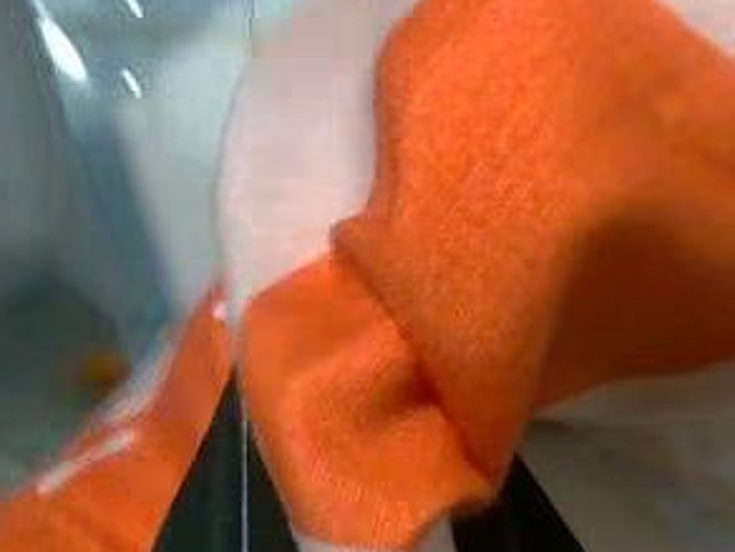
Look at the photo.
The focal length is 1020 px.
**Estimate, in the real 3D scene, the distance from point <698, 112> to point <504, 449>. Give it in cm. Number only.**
3

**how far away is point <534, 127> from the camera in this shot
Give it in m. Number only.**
0.07

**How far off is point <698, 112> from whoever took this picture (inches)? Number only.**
3

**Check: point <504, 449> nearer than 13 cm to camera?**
Yes

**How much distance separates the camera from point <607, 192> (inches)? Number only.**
3

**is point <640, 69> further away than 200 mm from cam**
No

